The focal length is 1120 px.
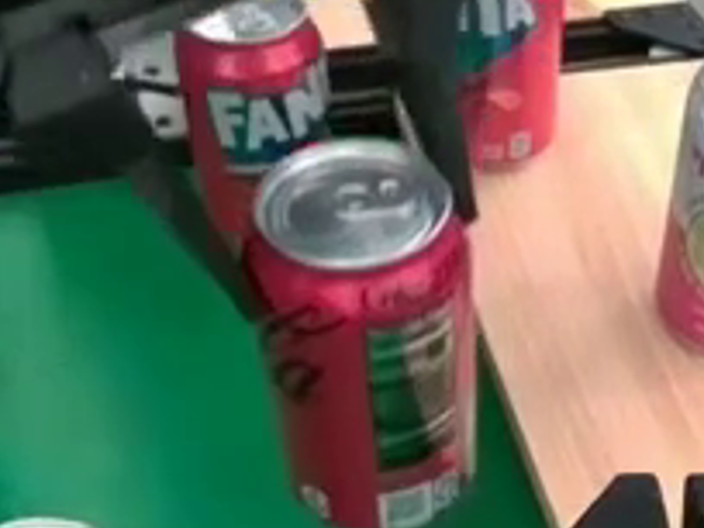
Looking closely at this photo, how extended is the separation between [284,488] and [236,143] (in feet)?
0.511

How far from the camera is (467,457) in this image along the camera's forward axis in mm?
364

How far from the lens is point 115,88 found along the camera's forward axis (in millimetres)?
292

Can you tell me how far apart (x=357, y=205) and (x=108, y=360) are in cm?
24.5

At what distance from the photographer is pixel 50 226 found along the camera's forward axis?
0.606 m

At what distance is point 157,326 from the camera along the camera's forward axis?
545mm

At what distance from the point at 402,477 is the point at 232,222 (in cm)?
23.5

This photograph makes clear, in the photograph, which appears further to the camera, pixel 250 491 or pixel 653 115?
pixel 653 115

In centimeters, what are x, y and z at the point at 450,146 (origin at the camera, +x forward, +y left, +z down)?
(32.0, -2.9, -3.3)

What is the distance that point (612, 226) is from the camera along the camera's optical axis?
50.8 cm

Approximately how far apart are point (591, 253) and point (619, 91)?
0.442 ft

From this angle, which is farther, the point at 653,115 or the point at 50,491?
the point at 653,115

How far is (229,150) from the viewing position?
52.5cm

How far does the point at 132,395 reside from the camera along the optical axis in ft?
1.678

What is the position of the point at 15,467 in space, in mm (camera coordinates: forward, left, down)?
(485, 132, 83)

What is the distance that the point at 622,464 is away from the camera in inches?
15.92

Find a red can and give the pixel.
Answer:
(364, 333)
